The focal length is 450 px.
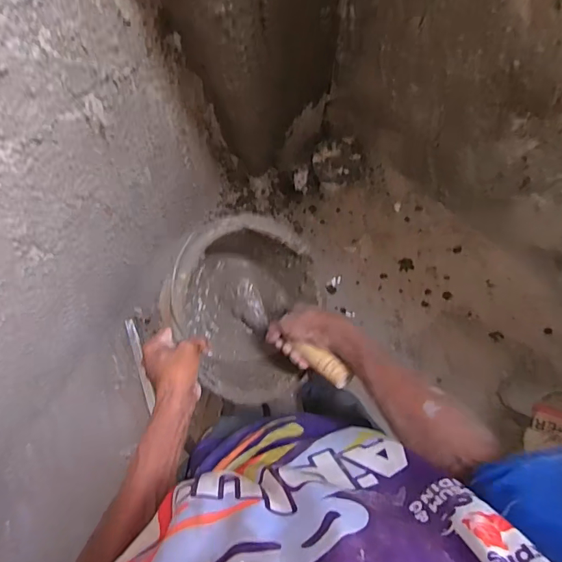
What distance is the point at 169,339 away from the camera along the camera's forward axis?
0.529 metres

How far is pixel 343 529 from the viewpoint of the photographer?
265 millimetres

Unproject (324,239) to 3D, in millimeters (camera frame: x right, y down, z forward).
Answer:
(126, -120, 1382)

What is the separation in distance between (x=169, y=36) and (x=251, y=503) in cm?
67.5

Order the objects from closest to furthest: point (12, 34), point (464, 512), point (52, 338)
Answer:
1. point (464, 512)
2. point (12, 34)
3. point (52, 338)

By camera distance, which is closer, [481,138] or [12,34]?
[12,34]

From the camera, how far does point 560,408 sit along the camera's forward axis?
1070mm

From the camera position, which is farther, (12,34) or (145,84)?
(145,84)

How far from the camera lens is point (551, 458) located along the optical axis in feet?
1.153

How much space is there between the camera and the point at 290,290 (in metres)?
0.699

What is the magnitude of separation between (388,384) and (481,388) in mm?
967

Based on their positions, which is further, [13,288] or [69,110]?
[13,288]

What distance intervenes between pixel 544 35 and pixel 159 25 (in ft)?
1.698

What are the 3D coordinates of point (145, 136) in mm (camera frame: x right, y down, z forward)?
(-251, -262, 832)

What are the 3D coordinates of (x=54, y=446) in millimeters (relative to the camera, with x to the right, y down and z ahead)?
(-726, 530, 1367)

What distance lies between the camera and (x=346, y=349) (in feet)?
1.802

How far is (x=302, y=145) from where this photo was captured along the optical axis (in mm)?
1320

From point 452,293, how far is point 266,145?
2.358 ft

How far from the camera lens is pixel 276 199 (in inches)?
55.00

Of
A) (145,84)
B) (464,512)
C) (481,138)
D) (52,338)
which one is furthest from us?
(52,338)

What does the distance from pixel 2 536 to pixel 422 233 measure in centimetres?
162.6

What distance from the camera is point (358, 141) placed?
1.331 m

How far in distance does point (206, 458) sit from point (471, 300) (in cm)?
109.7
